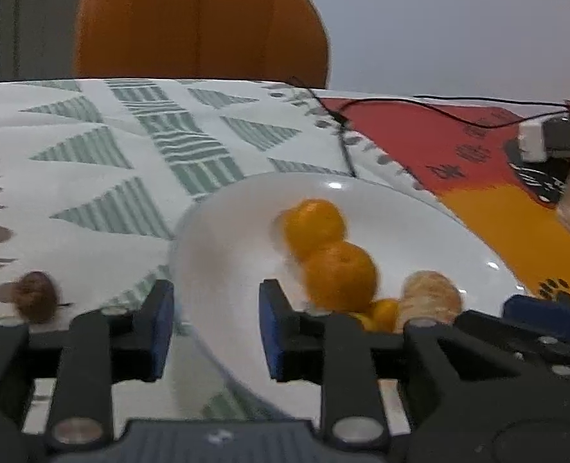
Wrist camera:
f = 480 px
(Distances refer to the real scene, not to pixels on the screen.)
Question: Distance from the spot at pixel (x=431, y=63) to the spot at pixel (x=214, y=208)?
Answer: The straight-line distance between the spot at pixel (x=214, y=208) and the spot at pixel (x=431, y=63) is 910 millimetres.

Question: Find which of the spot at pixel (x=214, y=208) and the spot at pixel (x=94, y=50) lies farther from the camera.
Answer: Between the spot at pixel (x=94, y=50) and the spot at pixel (x=214, y=208), the one that lies farther from the camera is the spot at pixel (x=94, y=50).

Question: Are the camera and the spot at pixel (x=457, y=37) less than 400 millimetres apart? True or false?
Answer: False

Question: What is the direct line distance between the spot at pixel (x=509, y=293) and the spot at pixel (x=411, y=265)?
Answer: The spot at pixel (x=411, y=265) lies at a distance from the spot at pixel (x=509, y=293) of about 70 millimetres.

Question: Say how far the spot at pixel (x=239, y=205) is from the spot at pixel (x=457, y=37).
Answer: Between the spot at pixel (x=239, y=205) and the spot at pixel (x=457, y=37), the distance is 858 millimetres.

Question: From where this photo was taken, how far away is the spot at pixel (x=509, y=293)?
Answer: From the viewpoint of this photo, the spot at pixel (x=509, y=293) is 271 millimetres away.

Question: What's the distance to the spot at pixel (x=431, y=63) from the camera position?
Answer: The spot at pixel (x=431, y=63) has a depth from the camera of 1013 millimetres.

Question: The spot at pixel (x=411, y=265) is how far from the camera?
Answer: The spot at pixel (x=411, y=265) is at a depth of 311 millimetres.

